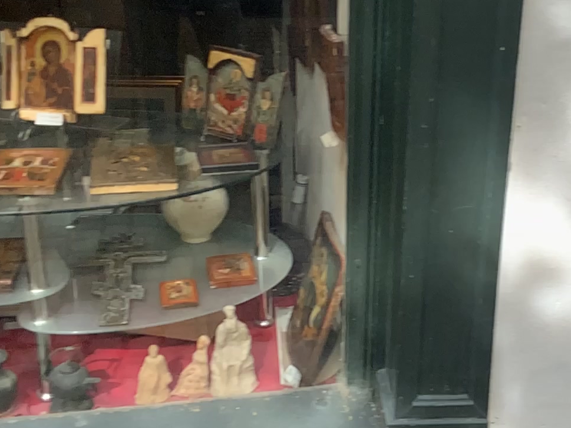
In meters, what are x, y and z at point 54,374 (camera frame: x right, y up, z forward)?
(-0.43, -0.30, 1.81)

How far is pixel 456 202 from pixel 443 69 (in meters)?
0.21

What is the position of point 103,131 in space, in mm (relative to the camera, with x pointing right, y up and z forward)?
(-337, 154, 1761)

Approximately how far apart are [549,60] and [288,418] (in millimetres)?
761

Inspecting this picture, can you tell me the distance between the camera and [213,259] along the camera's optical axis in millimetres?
1930

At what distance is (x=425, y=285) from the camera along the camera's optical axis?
1472 mm

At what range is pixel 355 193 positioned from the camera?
1635 millimetres

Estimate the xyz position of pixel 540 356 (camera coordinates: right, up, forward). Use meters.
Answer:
(0.42, -0.23, 1.52)

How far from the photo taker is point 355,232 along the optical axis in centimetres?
166

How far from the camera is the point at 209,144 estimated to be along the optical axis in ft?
5.84

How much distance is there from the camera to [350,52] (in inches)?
60.3

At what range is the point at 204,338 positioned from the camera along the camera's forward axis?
6.24ft

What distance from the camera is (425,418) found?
60.5 inches

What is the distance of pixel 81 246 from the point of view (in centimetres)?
188

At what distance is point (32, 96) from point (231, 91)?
38cm
